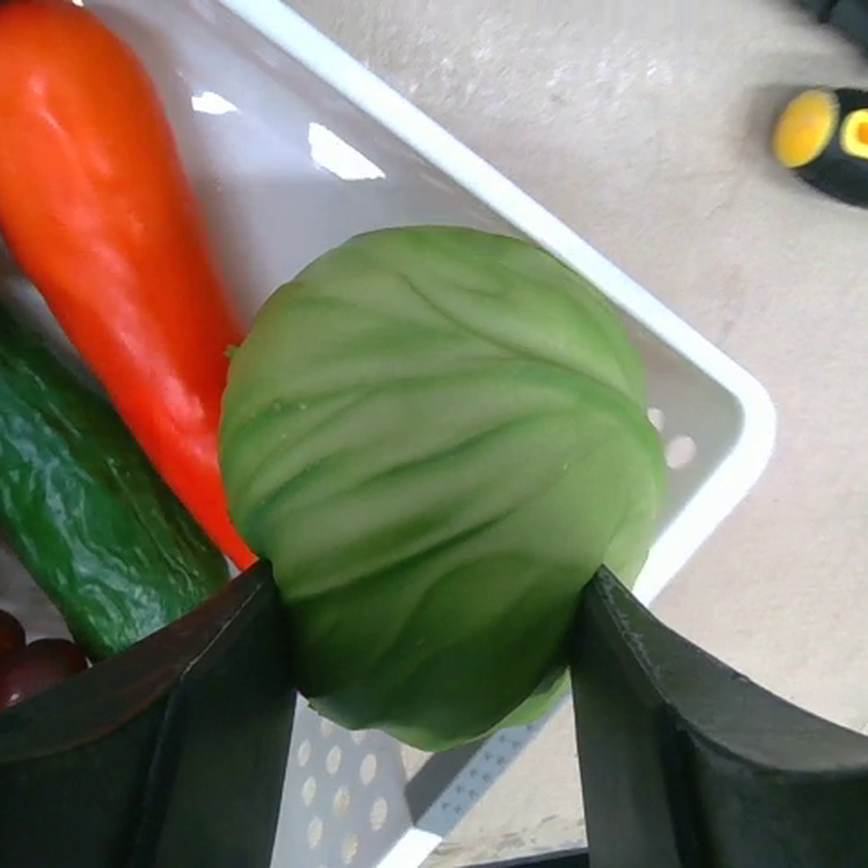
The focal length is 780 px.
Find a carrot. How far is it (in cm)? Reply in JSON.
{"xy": [91, 199], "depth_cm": 16.3}
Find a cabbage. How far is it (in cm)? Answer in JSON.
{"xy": [443, 480], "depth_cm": 11.4}
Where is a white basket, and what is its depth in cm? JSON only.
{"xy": [713, 389], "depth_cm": 17.5}
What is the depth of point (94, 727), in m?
0.07
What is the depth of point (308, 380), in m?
0.12
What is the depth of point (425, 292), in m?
0.12
